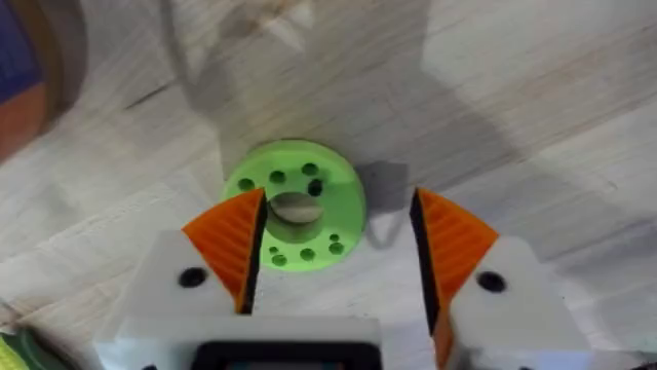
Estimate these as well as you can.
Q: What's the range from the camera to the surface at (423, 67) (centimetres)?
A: The camera is 20.3 centimetres from the surface at (423, 67).
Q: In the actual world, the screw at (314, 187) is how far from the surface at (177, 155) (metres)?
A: Estimated: 0.090 metres.
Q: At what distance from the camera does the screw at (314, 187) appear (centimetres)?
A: About 21.0 centimetres from the camera.
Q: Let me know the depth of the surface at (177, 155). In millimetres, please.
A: Maybe 231 millimetres.
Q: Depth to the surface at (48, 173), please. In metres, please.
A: Approximately 0.238 metres.
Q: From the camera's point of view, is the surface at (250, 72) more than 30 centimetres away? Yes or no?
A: no
